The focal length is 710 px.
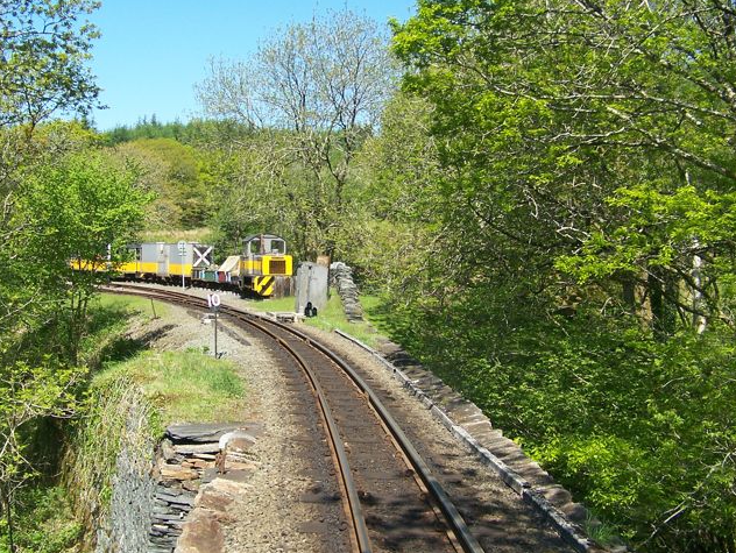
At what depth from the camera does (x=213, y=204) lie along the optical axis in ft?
158

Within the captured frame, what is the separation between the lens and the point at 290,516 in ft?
26.8

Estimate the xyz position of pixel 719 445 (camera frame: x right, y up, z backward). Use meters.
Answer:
(4.34, -2.09, -9.03)

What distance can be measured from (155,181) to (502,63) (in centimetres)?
5998

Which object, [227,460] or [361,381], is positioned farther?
[361,381]

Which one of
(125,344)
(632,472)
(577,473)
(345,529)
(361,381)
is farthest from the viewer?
(125,344)

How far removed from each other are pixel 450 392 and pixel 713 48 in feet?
25.3

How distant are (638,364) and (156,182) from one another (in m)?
64.9

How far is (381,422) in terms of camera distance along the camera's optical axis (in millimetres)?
12394

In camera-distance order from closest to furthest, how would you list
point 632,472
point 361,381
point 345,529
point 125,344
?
point 345,529 < point 632,472 < point 361,381 < point 125,344

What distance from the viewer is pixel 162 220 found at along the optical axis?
66.2m

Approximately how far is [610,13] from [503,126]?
2.72m

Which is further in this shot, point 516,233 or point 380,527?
point 516,233

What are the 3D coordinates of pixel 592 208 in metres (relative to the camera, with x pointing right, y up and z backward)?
(4.61, 1.40, -14.86)

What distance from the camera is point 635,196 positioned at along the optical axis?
10.6m

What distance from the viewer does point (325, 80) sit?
37.4m

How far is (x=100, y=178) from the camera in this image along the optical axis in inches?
790

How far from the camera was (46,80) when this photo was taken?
15.2 meters

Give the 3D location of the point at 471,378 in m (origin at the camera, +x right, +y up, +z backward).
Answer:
(2.27, -2.27, -15.84)

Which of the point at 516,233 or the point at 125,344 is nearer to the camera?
the point at 516,233

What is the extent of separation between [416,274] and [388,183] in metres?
8.41

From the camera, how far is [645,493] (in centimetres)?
949

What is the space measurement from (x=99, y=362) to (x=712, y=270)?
1775 cm
